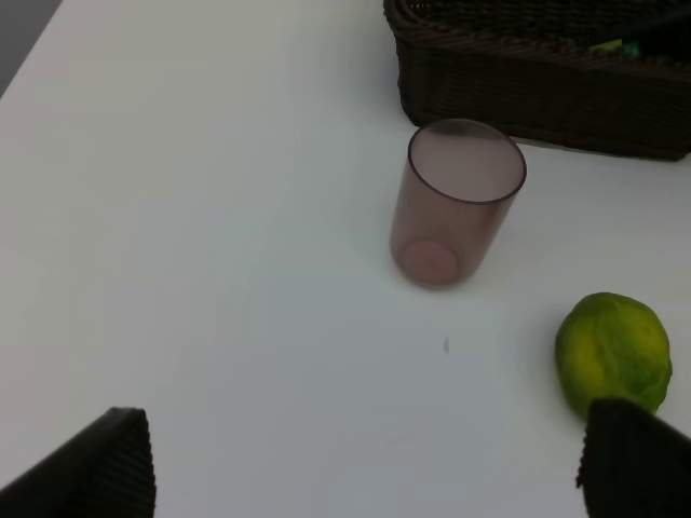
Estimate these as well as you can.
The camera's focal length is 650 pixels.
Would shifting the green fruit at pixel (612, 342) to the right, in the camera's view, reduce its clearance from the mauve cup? No
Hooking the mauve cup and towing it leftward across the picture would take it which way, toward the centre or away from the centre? Toward the centre
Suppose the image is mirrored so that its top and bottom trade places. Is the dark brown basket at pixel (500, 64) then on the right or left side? Right
